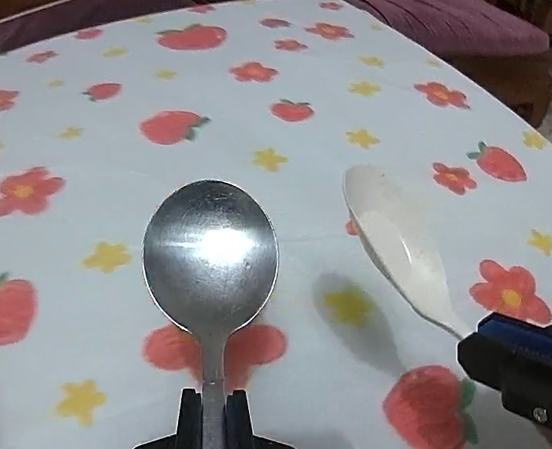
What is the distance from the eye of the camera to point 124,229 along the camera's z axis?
0.933 ft

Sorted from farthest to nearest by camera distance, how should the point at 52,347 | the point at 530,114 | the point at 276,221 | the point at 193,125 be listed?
the point at 530,114, the point at 193,125, the point at 276,221, the point at 52,347

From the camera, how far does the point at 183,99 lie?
1.313 feet

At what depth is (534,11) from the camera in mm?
1031

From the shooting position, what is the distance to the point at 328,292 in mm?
260

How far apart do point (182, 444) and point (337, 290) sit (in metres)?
0.179

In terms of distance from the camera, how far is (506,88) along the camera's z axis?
1.015m

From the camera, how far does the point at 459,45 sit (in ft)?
2.838

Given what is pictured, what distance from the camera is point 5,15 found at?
3.083 feet

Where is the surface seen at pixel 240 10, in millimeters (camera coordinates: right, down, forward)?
(-39, -284, 581)

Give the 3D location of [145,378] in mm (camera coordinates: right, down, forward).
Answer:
(-63, 74, 214)

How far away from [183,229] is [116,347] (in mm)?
114

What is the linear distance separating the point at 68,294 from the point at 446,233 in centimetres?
23.8

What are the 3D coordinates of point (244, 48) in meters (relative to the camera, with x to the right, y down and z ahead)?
(-0.029, -0.191, 0.487)

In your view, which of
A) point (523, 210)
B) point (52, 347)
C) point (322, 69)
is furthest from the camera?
point (322, 69)

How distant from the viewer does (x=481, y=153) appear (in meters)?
0.374

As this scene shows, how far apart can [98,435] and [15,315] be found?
3.56 inches

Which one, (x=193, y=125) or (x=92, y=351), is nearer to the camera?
(x=92, y=351)

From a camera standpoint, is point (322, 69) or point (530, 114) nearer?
point (322, 69)

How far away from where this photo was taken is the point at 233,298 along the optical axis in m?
0.138

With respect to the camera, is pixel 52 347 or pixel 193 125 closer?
pixel 52 347

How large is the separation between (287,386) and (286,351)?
20mm

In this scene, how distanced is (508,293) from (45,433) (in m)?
0.272
